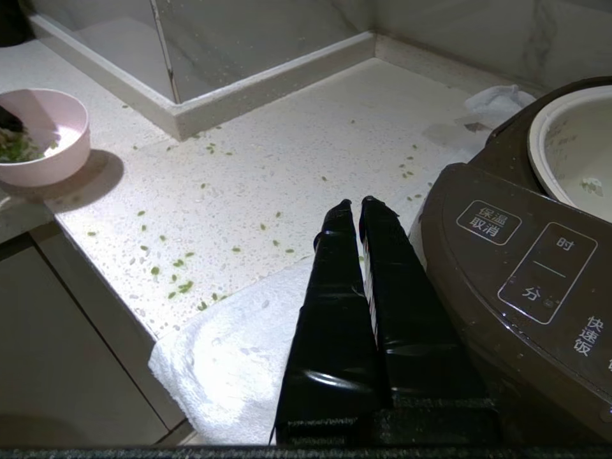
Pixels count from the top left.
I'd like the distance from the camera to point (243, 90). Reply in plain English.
59.4cm or so.

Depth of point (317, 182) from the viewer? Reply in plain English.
About 49.5cm.

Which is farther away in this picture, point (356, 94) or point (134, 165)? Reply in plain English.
My answer is point (356, 94).

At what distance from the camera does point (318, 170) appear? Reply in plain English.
Roughly 51.2cm from the viewpoint.

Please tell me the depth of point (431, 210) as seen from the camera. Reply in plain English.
It's 17.8cm away.

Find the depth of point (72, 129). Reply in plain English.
Its depth is about 51.5cm.

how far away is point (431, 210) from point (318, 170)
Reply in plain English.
Estimated: 34.3cm.

